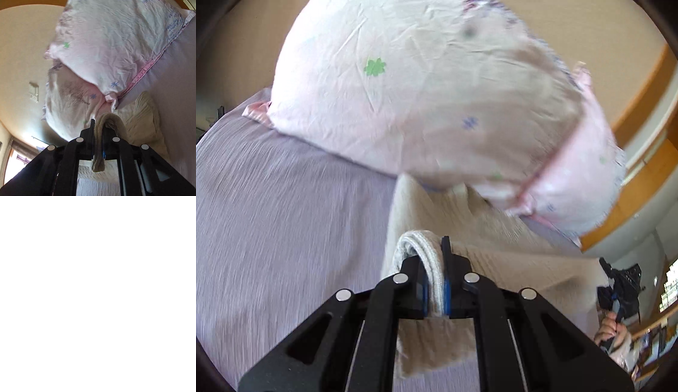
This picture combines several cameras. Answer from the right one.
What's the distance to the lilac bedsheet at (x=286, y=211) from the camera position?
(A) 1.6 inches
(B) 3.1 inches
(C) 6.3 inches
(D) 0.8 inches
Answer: (C)
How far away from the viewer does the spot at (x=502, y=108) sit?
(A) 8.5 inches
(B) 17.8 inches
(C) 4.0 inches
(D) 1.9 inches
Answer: (A)
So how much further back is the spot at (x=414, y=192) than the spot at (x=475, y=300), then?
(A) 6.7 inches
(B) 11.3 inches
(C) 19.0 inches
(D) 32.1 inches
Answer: (A)
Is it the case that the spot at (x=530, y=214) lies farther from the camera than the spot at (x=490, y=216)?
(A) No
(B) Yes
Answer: (B)
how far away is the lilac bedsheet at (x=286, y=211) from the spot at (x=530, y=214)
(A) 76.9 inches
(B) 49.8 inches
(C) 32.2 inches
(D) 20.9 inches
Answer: (D)
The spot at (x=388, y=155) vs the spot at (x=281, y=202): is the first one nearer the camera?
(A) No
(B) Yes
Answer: (A)
